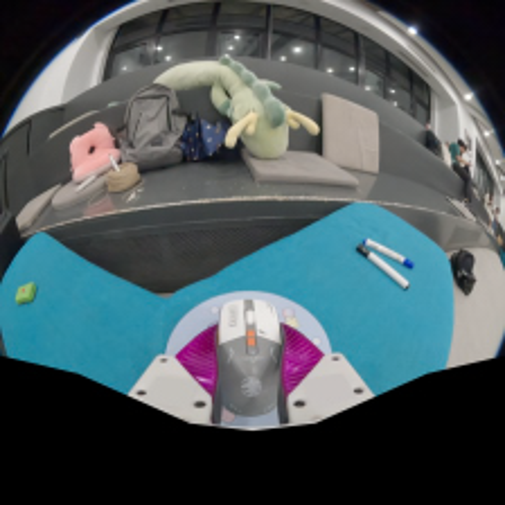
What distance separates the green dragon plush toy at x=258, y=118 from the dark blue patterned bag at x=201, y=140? approx 28 centimeters
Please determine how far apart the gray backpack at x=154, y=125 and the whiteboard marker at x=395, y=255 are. The distance is about 99 centimeters.
